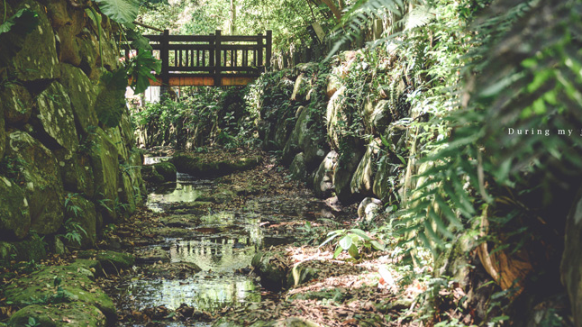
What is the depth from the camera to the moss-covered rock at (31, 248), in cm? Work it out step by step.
Opposite edges: (12, 243), (46, 243)
True size across the line of sight: about 26.8 cm
Size in the image = 46 - 12 = 34 px
Focal length: about 520 px
Depth = focal length * true size / size in the image = 520 * 26.8 / 34 = 409.9 cm
